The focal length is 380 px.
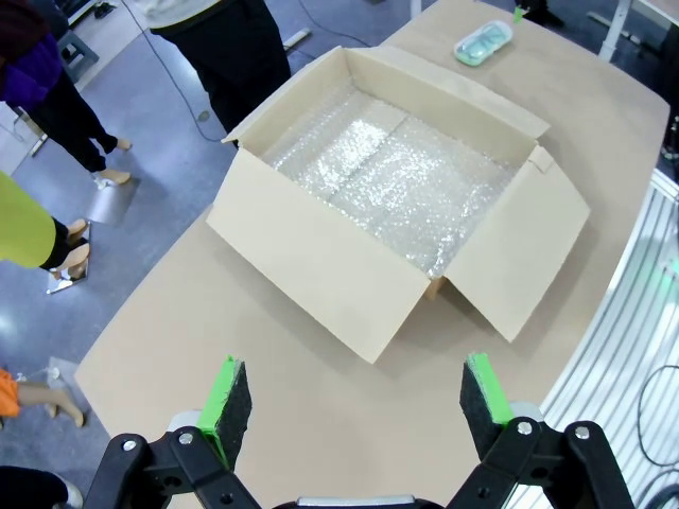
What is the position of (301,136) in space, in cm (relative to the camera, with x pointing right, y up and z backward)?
(-6.4, 21.3, -63.5)

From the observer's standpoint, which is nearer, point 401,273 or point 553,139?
point 401,273

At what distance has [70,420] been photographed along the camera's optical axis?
144.4 cm

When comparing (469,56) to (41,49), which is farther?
(41,49)

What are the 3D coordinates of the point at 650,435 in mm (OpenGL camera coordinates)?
(579, -325, -490)

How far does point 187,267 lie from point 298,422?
30.2cm

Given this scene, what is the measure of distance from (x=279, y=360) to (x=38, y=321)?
80.01 inches

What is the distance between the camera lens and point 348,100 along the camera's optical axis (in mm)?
660

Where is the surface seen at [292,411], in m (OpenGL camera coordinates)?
(-0.063, -0.203, -0.487)

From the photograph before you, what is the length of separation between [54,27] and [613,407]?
2388 mm

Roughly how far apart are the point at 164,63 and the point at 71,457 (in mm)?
2572

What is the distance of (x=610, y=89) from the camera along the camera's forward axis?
606 mm

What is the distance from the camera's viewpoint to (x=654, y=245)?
0.62 m

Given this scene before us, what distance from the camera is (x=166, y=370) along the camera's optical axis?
533 millimetres

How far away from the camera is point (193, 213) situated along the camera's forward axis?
5.799 ft

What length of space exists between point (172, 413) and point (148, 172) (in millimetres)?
1802

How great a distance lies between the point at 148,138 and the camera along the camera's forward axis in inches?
80.78

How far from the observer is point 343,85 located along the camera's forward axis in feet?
2.12

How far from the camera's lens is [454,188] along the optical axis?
565 millimetres

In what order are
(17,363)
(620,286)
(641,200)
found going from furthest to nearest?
(17,363), (620,286), (641,200)

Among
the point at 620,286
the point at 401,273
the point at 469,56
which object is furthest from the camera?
the point at 469,56

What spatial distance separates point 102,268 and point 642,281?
217.1 cm

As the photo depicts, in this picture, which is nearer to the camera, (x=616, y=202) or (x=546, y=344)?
(x=546, y=344)
